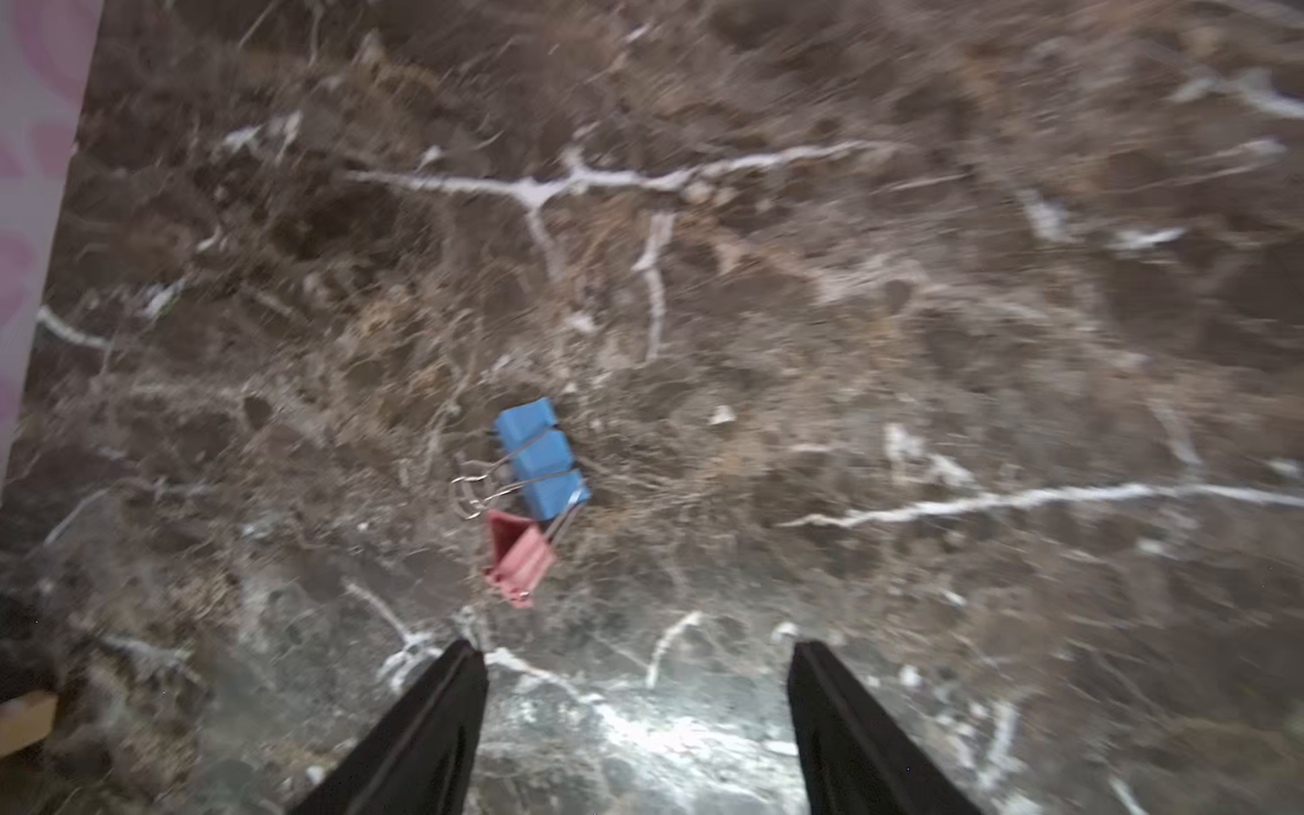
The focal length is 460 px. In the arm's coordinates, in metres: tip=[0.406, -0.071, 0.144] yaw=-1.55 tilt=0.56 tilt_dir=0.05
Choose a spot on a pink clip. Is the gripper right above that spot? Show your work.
Pink clip: pixel (518, 557)
Going straight down, the gripper lands at: (642, 542)
Offset right in the image ≈ -0.050 m
Offset up in the image ≈ 0.001 m
Image right, in the arm's axes = (cos(yaw), sin(yaw)) = (cos(-1.55), sin(-1.55)) = (0.021, -1.000)
Image up, in the arm's axes = (-sin(yaw), cos(yaw)) = (1.000, 0.021)
Move = offset right × image right + offset up × image up = -0.050 × (0.021, -1.000) + 0.001 × (1.000, 0.021) = (0.000, 0.050) m
Goal = tip + move = (0.406, -0.071) + (0.000, 0.050) = (0.406, -0.021) m
Distance to move = √(0.000² + 0.050²) = 0.050 m
Lined up (within 0.02 m)? 0.050 ≥ 0.02, so no
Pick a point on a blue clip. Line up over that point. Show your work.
Blue clip: pixel (540, 459)
Going straight down, the gripper lands at: (642, 542)
Offset right in the image ≈ -0.047 m
Offset up in the image ≈ 0.038 m
Image right, in the arm's axes = (cos(yaw), sin(yaw)) = (cos(-1.55), sin(-1.55)) = (0.021, -1.000)
Image up, in the arm's axes = (-sin(yaw), cos(yaw)) = (1.000, 0.021)
Move = offset right × image right + offset up × image up = -0.047 × (0.021, -1.000) + 0.038 × (1.000, 0.021) = (0.037, 0.048) m
Goal = tip + move = (0.406, -0.071) + (0.037, 0.048) = (0.443, -0.023) m
Distance to move = √(0.037² + 0.048²) = 0.061 m
Lined up already (within 0.02 m)? 0.061 ≥ 0.02, so no
